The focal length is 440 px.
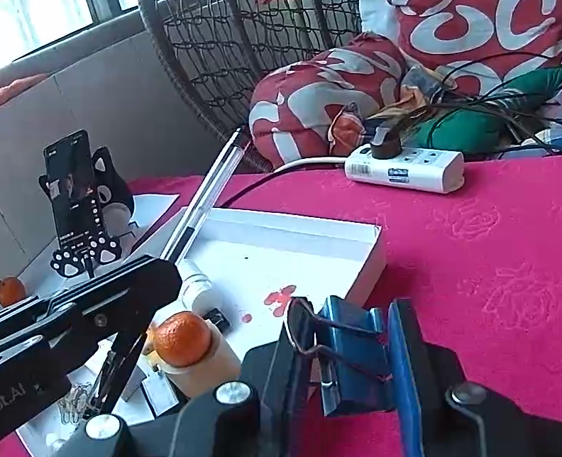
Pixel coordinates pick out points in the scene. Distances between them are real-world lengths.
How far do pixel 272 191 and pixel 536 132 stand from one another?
37.2 cm

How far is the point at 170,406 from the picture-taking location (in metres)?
0.29

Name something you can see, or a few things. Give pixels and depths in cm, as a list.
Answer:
- blue binder clip [355, 362]: 10.6 cm

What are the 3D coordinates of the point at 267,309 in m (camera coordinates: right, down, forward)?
(-0.012, 0.069, 0.372)

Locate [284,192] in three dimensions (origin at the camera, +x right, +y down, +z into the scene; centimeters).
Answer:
(0.4, -4.3, 53.1)

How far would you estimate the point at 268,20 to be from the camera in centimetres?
79.2

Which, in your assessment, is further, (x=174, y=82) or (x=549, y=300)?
(x=174, y=82)

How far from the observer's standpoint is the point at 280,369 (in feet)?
0.30

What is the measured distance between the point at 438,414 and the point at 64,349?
4.37 inches

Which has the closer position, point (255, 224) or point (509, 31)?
point (255, 224)

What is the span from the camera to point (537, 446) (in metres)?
0.06

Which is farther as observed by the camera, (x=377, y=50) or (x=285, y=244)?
(x=377, y=50)

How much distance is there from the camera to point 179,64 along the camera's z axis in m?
0.62

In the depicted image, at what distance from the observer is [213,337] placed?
29.1 centimetres

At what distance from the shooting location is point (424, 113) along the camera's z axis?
0.66 metres

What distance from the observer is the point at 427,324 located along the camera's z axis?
11.75 inches

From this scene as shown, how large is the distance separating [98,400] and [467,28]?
824 millimetres
